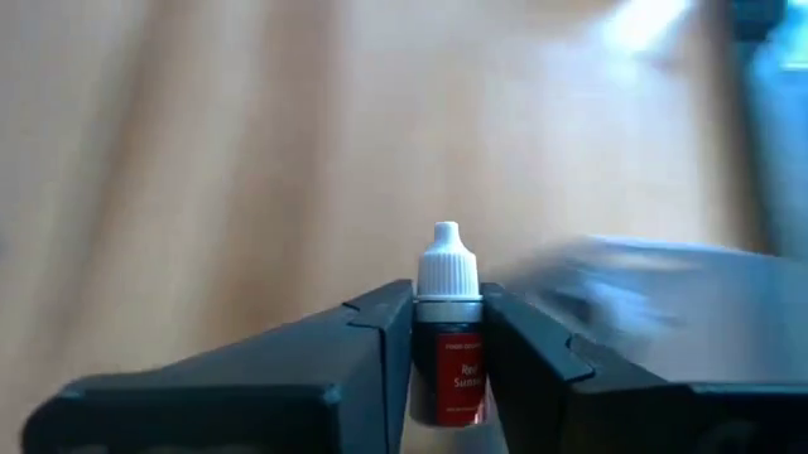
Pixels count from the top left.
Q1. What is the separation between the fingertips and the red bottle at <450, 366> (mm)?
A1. Distance is 24 mm.

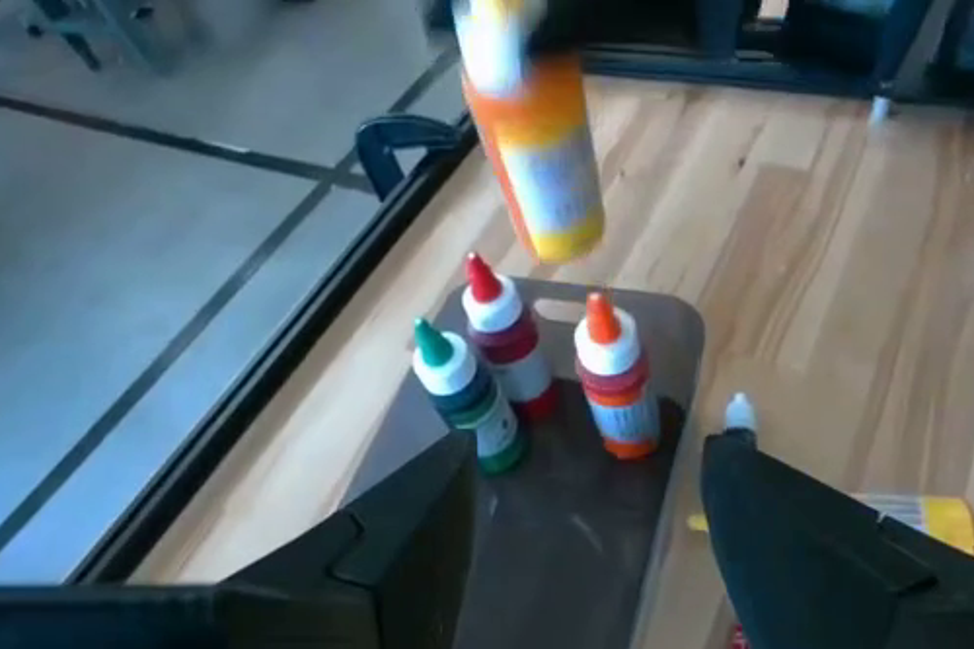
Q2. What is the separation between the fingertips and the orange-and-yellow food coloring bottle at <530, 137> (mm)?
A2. Distance is 109 mm.

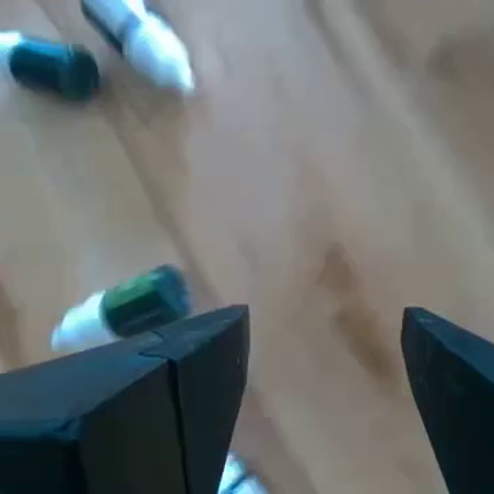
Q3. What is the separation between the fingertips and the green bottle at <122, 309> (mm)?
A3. Distance is 77 mm.

